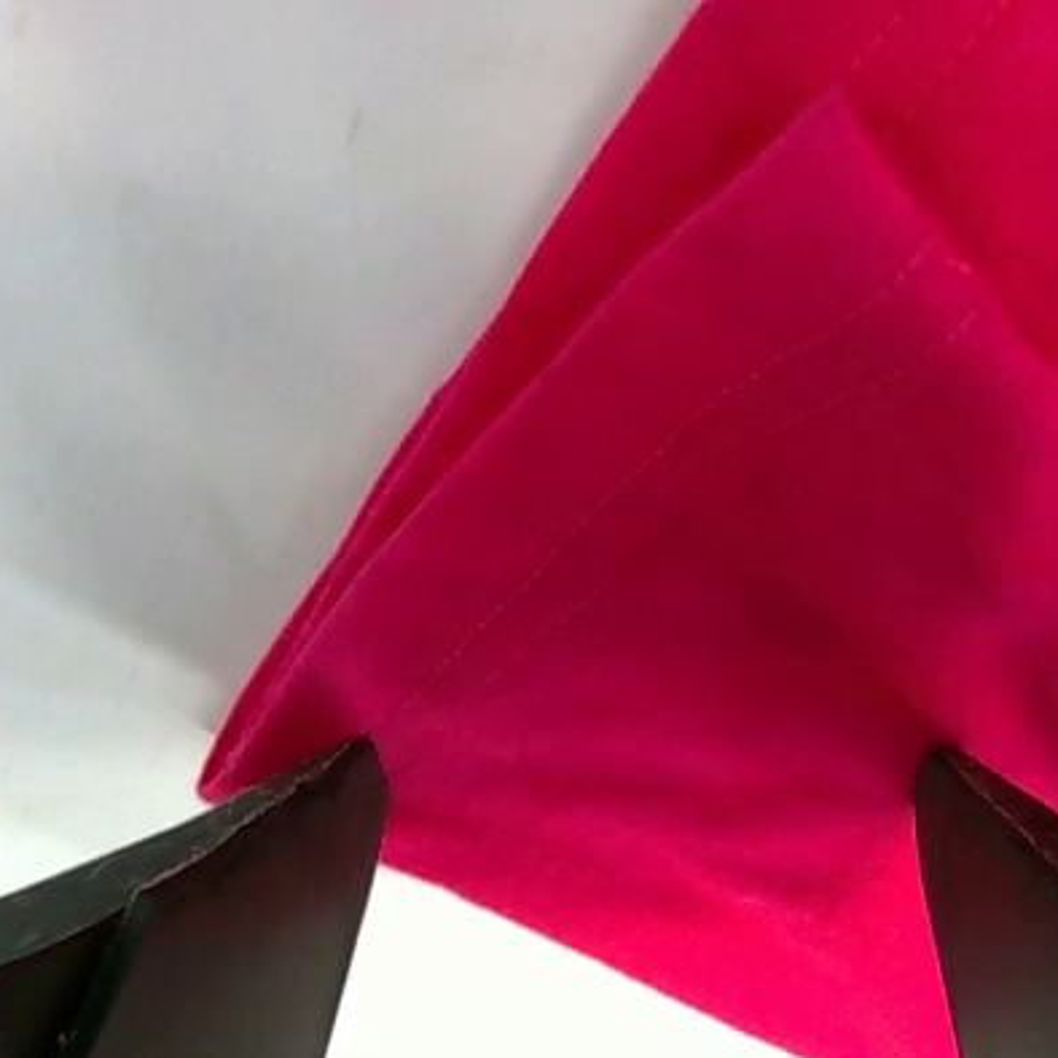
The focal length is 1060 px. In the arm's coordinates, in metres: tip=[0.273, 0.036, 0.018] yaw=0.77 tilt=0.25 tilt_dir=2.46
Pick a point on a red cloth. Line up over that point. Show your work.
Red cloth: pixel (1037, 382)
Going straight down, the gripper lands at: (642, 773)
Error right in the picture ≈ 0.044 m
Error up in the picture ≈ 0.058 m
Picture right, in the arm's axes = (cos(yaw), sin(yaw)) = (cos(0.77), sin(0.77)) = (0.718, 0.696)
Picture up, in the arm's axes = (-sin(yaw), cos(yaw)) = (-0.696, 0.718)
Move = error right · picture right + error up · picture up = 0.044 · (0.718, 0.696) + 0.058 · (-0.696, 0.718) = (-0.009, 0.072) m
Target = tip + move = (0.273, 0.036) + (-0.009, 0.072) = (0.264, 0.108) m
Distance to move = √((-0.009)² + 0.072²) = 0.073 m
Lined up already (within 0.02 m)? 0.073 ≥ 0.02, so no
